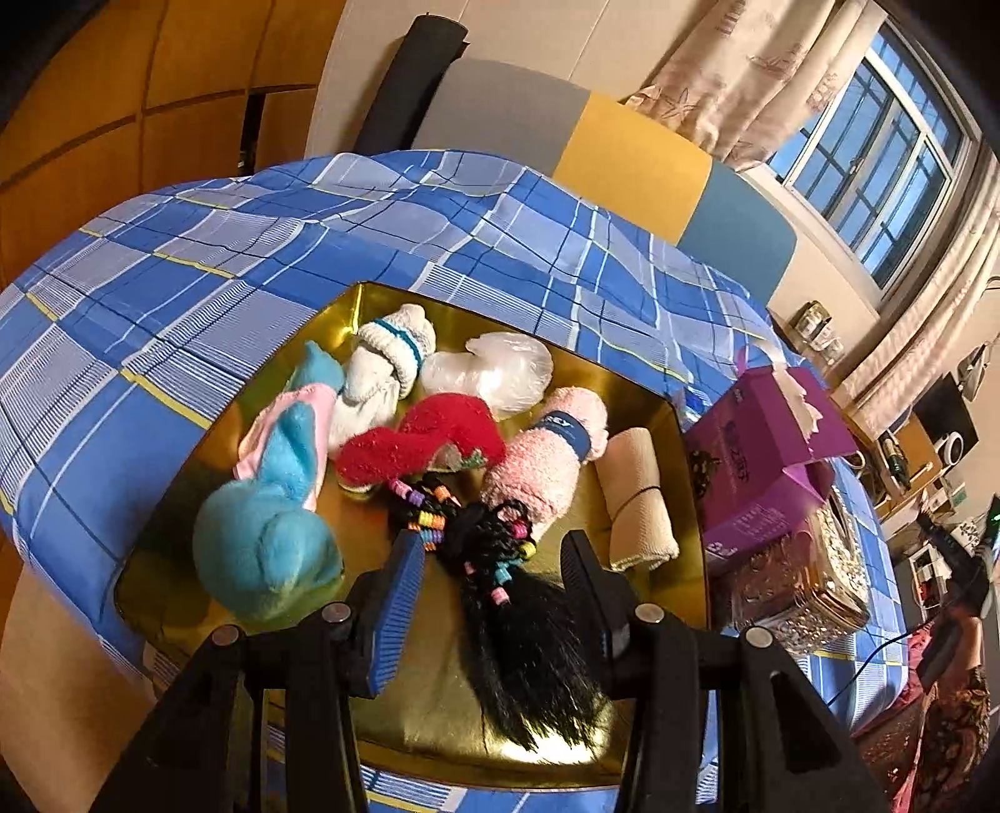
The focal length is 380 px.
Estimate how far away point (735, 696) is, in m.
0.054
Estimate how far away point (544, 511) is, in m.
0.204
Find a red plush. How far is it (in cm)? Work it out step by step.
Position in the image: (449, 430)
Edge pixels: (339, 454), (494, 423)
Size in pixels = sqrt((494 - 339)^2 + (454 - 423)^2) = 158 px
Actual size: about 8.4 cm
Distance = focal length * actual size / size in pixels = 380 * 8.4 / 158 = 20.2 cm
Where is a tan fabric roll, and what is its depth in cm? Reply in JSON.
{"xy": [626, 469], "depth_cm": 25.3}
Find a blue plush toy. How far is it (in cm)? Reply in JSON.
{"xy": [262, 546], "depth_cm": 11.6}
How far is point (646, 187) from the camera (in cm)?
77.7
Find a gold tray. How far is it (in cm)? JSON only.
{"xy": [422, 729], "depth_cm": 14.4}
